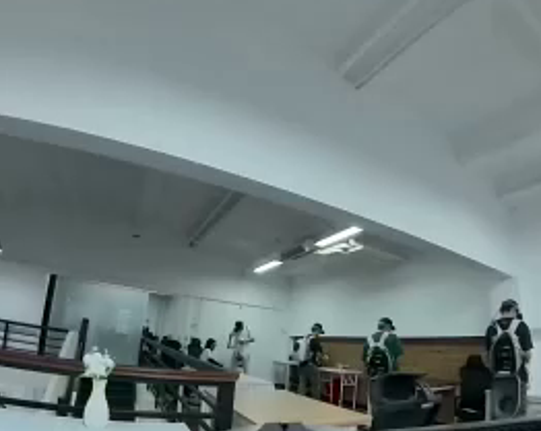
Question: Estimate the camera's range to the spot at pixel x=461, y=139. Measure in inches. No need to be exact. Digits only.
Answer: 123

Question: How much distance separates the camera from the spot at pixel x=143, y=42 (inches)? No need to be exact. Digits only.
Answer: 76

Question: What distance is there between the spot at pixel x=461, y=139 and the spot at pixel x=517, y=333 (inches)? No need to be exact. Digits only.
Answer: 84

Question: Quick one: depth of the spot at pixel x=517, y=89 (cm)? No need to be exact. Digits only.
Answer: 238

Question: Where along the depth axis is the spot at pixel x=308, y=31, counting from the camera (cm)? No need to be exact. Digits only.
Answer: 244

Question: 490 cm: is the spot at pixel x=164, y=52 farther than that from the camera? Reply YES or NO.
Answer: NO.

